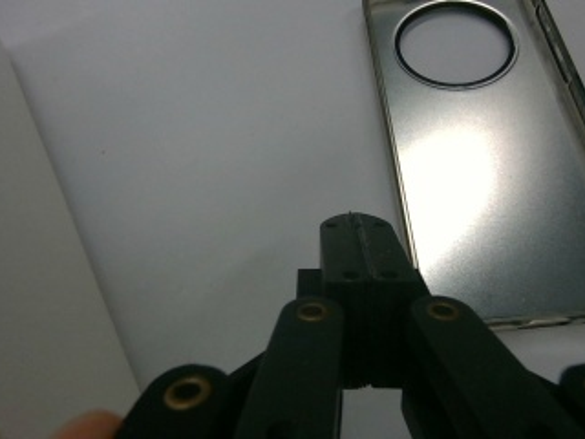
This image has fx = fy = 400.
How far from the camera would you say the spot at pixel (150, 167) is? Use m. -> Roughly 0.179 m.
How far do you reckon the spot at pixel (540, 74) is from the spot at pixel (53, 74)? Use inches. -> Roughly 9.6 in in a straight line.
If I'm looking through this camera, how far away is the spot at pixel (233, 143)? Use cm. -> Roughly 17.8 cm from the viewpoint.
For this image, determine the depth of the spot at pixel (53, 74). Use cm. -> The depth is 21.9 cm.
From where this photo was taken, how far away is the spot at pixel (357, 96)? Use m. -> Roughly 0.180 m from the viewpoint.
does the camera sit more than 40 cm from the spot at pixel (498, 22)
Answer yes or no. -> no
